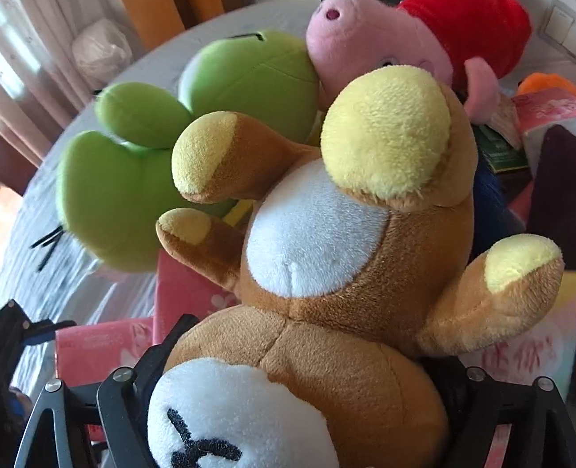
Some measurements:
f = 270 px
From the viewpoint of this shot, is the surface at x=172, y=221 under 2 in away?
No
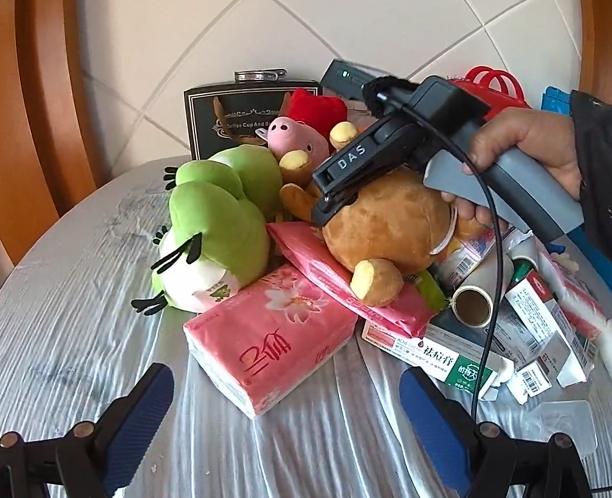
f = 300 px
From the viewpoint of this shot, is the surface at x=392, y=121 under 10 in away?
Yes
